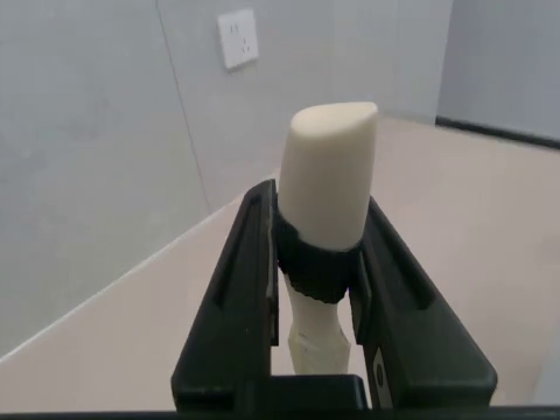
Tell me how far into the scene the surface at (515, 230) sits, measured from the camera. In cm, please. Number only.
70.8
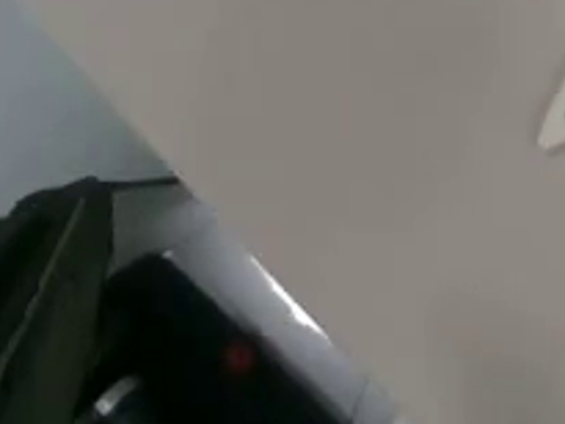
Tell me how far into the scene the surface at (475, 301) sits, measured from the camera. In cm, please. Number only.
26.5
